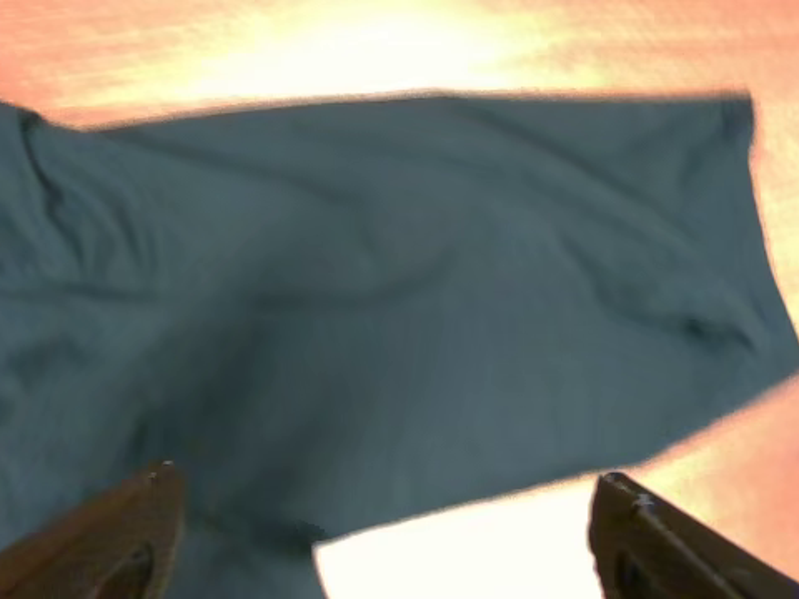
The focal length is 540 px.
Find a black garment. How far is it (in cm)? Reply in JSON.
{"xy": [400, 306], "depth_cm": 38.4}
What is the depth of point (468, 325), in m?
0.391
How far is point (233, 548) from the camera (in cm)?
37.2
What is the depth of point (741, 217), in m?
0.418
